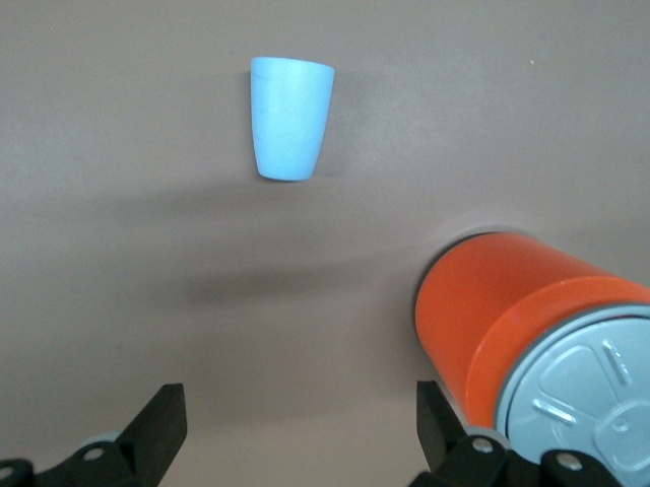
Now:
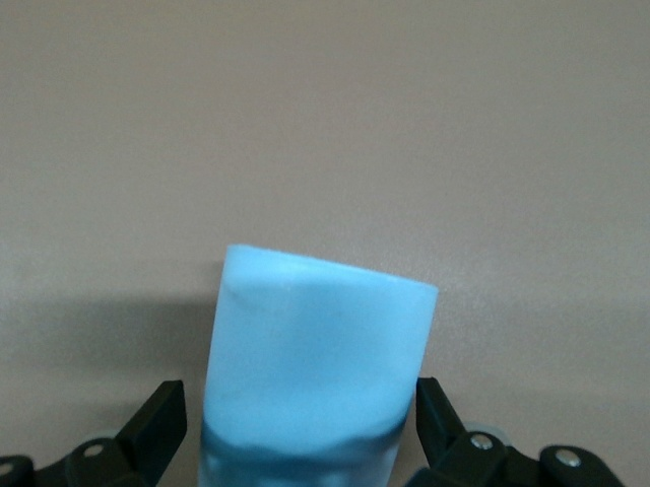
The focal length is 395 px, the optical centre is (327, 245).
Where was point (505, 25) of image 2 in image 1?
out of view
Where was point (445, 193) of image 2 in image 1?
[345, 21]
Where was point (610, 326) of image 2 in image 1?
[424, 78]
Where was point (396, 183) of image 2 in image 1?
[321, 19]
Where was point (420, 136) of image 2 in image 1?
out of view
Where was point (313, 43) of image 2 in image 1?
out of view
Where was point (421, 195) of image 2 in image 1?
[334, 24]
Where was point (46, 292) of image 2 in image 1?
[173, 95]
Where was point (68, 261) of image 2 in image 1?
[179, 79]
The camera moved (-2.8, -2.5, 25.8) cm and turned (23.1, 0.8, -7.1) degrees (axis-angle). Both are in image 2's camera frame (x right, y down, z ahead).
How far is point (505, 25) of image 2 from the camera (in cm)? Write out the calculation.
Same point in image 1: out of view, so can't triangulate
Depth ≈ 20.7 cm
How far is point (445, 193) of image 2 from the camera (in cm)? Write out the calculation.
Same point in image 1: (345, 21)
Lens distortion: small
Corrected for the turn = (345, 21) rotated by (-23.1, -0.8, 7.1) degrees = (352, 203)
Parallax in x = 352 − 445 = -93 px
Pixels from centre = 352 − 327 = 25 px
Depth = (focal length × move right − pixels from centre × move ahead) ÷ parallax = (395 × (-2.8) − 25 × 25.8) ÷ (-93) = (-1106 − 645) ÷ (-93) = -1751 ÷ (-93) = 18.8 cm
